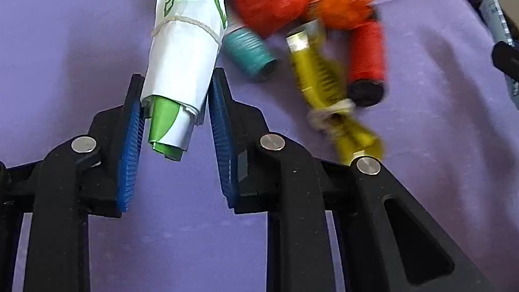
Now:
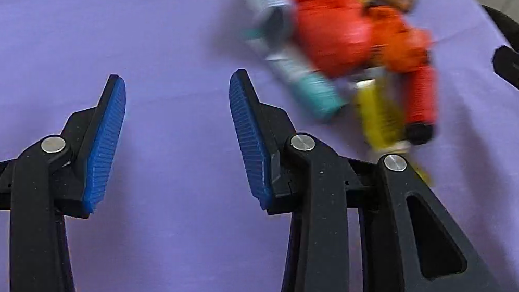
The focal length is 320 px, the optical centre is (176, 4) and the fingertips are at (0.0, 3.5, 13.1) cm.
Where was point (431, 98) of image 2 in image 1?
[380, 56]
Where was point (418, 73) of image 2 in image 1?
[363, 30]
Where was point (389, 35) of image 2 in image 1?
out of view
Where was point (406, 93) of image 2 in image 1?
[350, 51]
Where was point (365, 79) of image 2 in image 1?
[299, 34]
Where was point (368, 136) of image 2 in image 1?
[306, 94]
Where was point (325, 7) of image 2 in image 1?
out of view
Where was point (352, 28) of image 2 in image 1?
out of view
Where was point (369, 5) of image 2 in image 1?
out of view
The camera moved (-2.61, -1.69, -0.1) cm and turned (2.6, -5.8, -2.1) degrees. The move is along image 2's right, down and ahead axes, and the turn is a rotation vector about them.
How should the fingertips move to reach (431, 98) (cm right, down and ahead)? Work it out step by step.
Match in image 1: (380, 56)
Lens distortion: too large to triangulate
Depth by eye: about 14.1 cm
Right of the camera: about 15.4 cm
Down from the camera: about 5.7 cm
Offset = (right, down, depth) - fingertips = (15.4, 5.7, 14.1) - (0.0, 3.5, 13.1) = (15.4, 2.2, 1.0) cm
Would closing now pinch that exact spot? no
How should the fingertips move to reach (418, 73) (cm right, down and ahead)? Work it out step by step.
Match in image 1: (363, 30)
Lens distortion: too large to triangulate
Depth by eye: about 15.8 cm
Right of the camera: about 15.5 cm
Down from the camera: about 4.4 cm
Offset = (right, down, depth) - fingertips = (15.5, 4.4, 15.8) - (0.0, 3.5, 13.1) = (15.5, 0.9, 2.7) cm
Would closing now pinch that exact spot? no
